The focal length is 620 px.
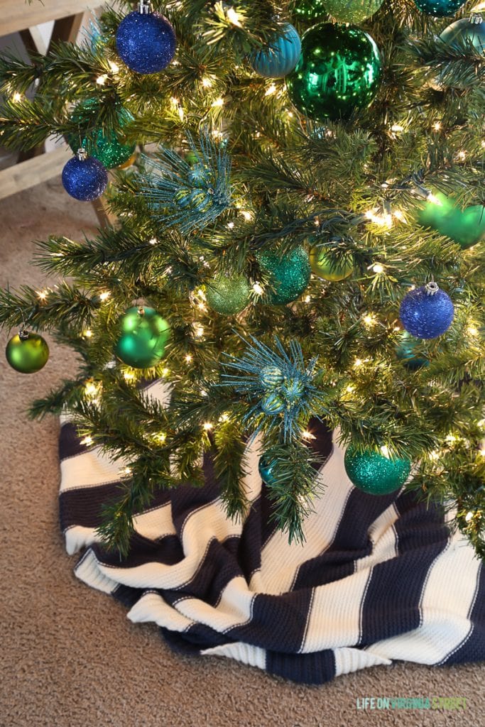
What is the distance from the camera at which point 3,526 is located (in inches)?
42.2

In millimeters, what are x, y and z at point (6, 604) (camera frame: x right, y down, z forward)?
(-365, 374, 965)

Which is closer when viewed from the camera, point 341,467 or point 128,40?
point 128,40

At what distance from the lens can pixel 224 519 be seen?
1.03 m

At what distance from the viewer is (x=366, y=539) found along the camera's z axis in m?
1.02

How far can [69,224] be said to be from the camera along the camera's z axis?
5.90ft

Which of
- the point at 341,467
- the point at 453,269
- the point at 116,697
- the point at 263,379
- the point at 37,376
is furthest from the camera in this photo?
the point at 37,376

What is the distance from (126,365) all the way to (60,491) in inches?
12.9

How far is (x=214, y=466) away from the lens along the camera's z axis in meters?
0.84

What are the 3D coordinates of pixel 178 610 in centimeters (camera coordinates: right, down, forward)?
(-9, 36, 92)

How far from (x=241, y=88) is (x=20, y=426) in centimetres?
80

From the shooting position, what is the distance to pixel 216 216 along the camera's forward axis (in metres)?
0.56

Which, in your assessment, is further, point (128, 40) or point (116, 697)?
point (116, 697)

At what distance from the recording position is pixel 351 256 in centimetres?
62

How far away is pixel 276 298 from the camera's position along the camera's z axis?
0.72 metres

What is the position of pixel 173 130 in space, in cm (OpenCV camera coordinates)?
(-8, -28, 76)

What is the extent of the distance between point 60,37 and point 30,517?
112cm

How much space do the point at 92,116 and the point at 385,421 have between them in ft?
1.53

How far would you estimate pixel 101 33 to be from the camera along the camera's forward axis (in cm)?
75

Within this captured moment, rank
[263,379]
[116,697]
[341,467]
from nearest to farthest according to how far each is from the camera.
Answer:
[263,379], [116,697], [341,467]

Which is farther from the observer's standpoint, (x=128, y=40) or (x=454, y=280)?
(x=454, y=280)

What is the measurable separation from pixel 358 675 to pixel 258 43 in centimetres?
82

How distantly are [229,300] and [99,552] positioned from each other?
19.6 inches
